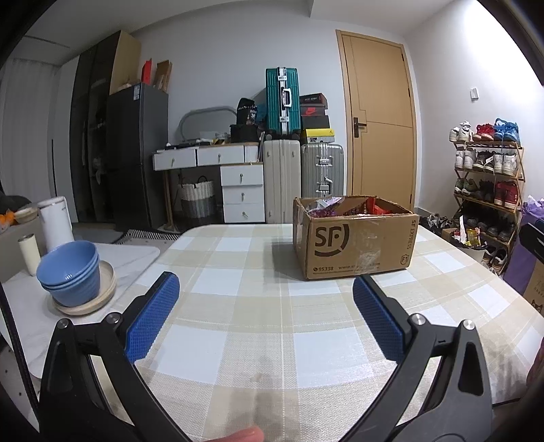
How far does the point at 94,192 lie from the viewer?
1.970 meters

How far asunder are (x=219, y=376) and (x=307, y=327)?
0.128 meters

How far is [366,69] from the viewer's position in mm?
1891

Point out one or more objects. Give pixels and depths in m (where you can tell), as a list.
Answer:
- stacked blue bowls (69, 272)
- cardboard box (353, 238): 0.332 m
- pale plate (102, 295)
- white jug (56, 222)

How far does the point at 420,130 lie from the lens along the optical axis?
2.134 m

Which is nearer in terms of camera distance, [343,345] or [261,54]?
[343,345]

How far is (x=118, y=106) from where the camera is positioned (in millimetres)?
1630

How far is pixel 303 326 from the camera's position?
0.801 ft

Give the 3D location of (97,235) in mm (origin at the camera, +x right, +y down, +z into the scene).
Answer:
(-2073, 232, 1845)

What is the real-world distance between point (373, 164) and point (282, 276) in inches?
90.66

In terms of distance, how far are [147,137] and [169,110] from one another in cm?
64.5

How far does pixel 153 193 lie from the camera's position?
1868mm

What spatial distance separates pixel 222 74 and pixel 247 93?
1.333 feet

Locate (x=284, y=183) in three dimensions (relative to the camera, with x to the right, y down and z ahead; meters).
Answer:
(0.112, -0.278, 1.767)

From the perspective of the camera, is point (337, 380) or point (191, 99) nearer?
point (337, 380)

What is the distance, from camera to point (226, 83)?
200.9cm

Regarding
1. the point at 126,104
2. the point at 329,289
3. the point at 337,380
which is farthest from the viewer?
the point at 126,104

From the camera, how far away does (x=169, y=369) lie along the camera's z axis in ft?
0.540
